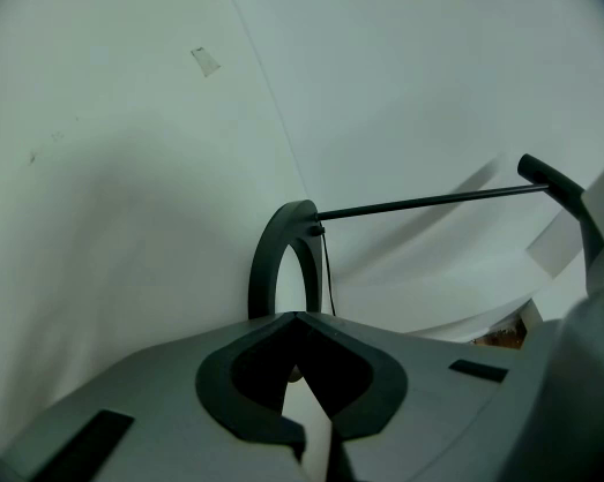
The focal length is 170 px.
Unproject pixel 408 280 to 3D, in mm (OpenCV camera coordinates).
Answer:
(294, 113, 442)

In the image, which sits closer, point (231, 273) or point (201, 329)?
point (201, 329)

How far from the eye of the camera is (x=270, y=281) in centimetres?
10.0

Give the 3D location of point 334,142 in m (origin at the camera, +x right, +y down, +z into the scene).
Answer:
(0.051, -0.151, 0.242)

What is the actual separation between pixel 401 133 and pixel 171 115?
0.290m

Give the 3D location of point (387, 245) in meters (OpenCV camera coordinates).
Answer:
(0.188, 0.011, 0.365)

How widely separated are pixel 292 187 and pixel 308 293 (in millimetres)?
137

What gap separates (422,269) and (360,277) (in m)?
0.166

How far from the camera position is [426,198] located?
0.180 metres

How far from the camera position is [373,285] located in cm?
46.0

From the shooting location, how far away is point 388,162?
252 millimetres

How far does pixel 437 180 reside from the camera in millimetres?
260

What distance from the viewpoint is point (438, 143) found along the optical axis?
0.218 meters

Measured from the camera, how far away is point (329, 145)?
0.808ft

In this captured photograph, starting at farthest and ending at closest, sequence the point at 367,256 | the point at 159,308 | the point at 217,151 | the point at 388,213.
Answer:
the point at 367,256 → the point at 388,213 → the point at 217,151 → the point at 159,308

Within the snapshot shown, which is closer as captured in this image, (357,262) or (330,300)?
(330,300)

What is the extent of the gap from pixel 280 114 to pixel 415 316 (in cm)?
50.9

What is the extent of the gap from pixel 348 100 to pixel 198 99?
8.40 inches

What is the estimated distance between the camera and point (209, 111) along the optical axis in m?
0.082

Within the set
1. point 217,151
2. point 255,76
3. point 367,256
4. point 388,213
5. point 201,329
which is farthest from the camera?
point 367,256

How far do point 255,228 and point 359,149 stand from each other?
222 millimetres

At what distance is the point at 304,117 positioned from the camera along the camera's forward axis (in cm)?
22.0

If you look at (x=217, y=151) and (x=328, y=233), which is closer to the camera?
(x=217, y=151)
